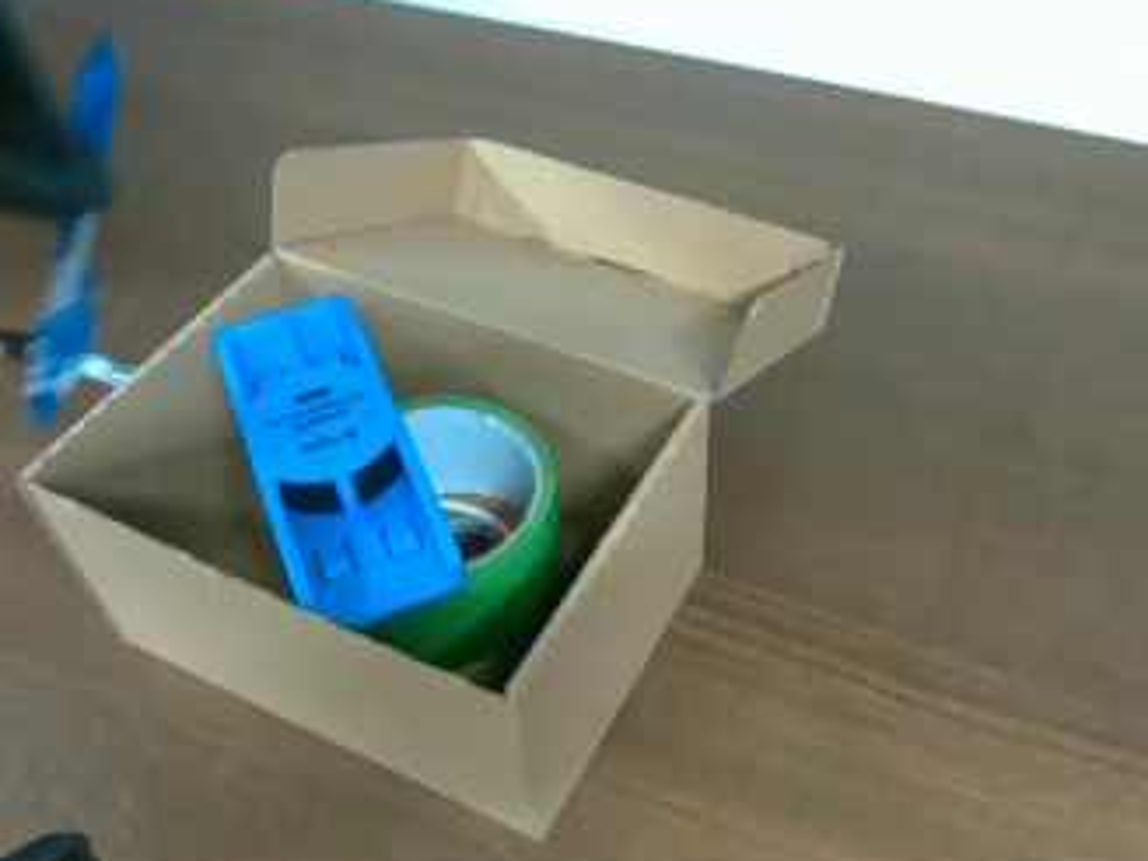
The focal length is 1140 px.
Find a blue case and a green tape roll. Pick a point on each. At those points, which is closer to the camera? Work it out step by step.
Blue case: pixel (358, 519), depth ≈ 37.5 cm
Green tape roll: pixel (488, 463), depth ≈ 43.1 cm
Comparison: 37.5 < 43.1
Closer: blue case
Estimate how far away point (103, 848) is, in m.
0.396
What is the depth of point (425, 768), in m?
0.397
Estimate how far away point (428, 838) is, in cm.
39.9
